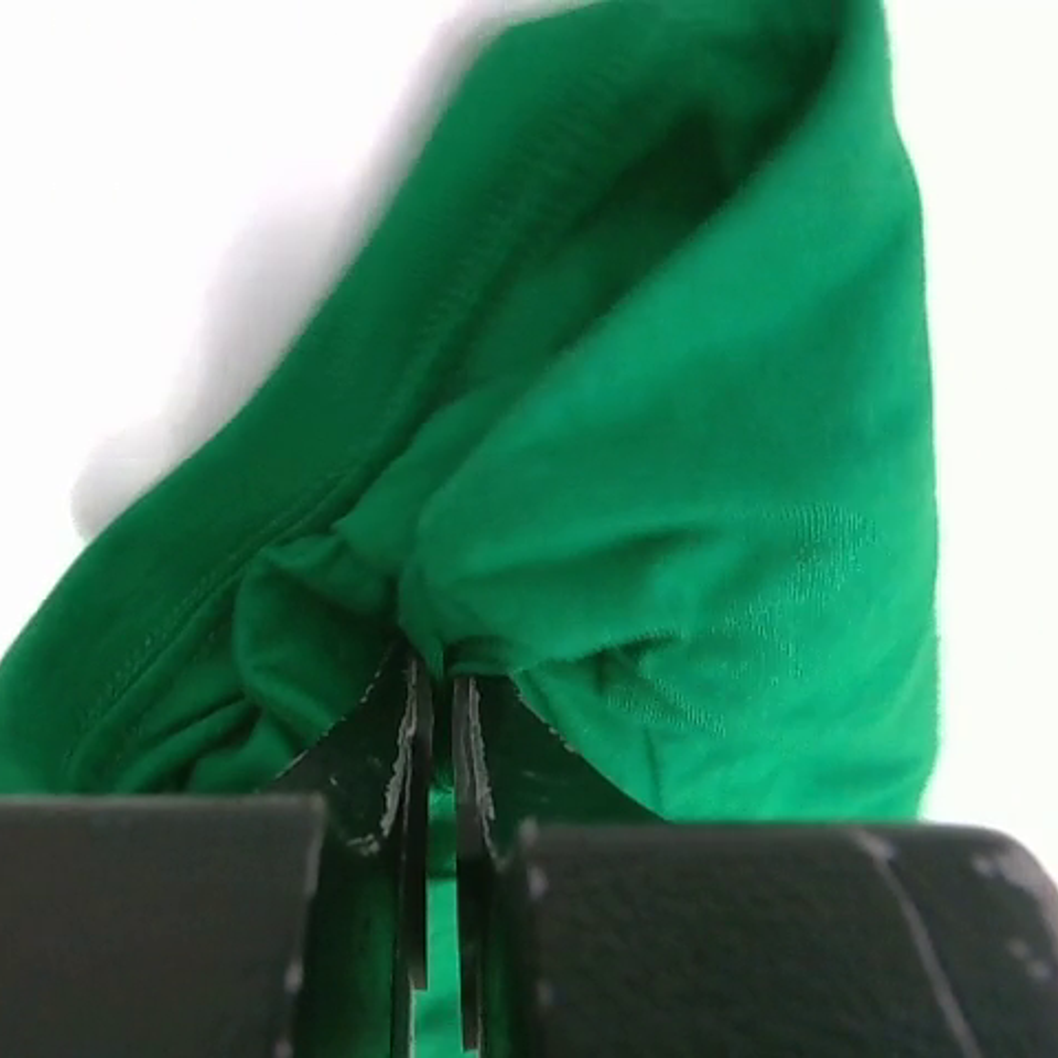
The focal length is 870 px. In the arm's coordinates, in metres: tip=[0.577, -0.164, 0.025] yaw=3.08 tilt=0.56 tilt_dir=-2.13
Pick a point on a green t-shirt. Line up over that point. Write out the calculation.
Green t-shirt: at (591, 435)
Going straight down, the gripper lands at: (438, 627)
Error right in the picture ≈ 0.018 m
Error up in the picture ≈ 0.039 m
Picture right, in the arm's axes = (cos(yaw), sin(yaw)) = (cos(3.08), sin(3.08)) = (-0.998, 0.062)
Picture up, in the arm's axes = (-sin(yaw), cos(yaw)) = (-0.062, -0.998)
Move = error right × picture right + error up × picture up = 0.018 × (-0.998, 0.062) + 0.039 × (-0.062, -0.998) = (-0.020, -0.038) m
New position = tip + move = (0.577, -0.164) + (-0.020, -0.038) = (0.557, -0.202) m
Distance to move = √((-0.020)² + (-0.038)²) = 0.043 m
Lined up to begin with (within 0.02 m)? 0.043 ≥ 0.02, so no
